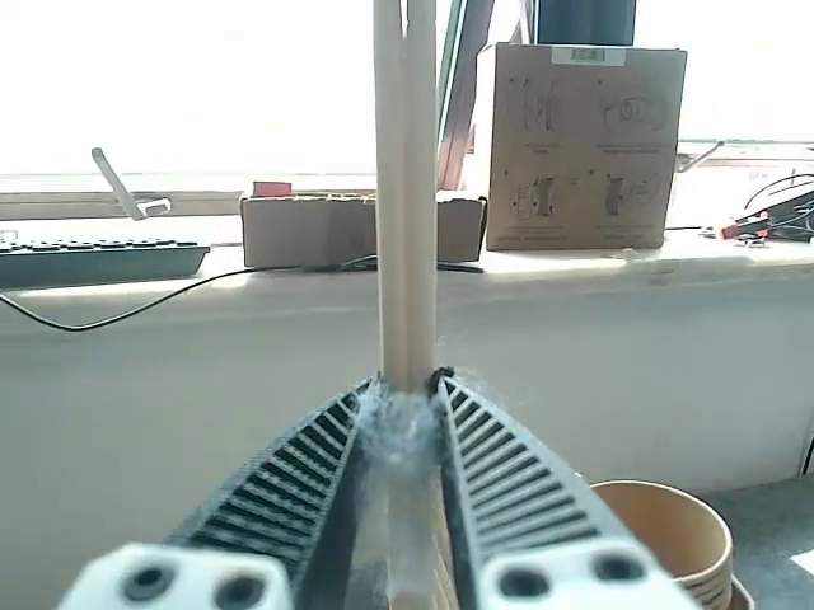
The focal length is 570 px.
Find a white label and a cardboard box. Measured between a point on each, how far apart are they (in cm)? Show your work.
White label: pixel (588, 55), depth: about 50.3 cm
Cardboard box: pixel (585, 145), depth: about 52.1 cm
Offset across the image: about 7.4 cm
Depth offset = 52.1 - 50.3 = 1.8 cm
Total distance = sqrt(offset across the image^2 + depth offset^2) = sqrt(7.4^2 + 1.8^2) = 7.6 cm
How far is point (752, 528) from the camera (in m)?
0.578
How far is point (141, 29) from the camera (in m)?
0.650
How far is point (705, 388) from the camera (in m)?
0.603
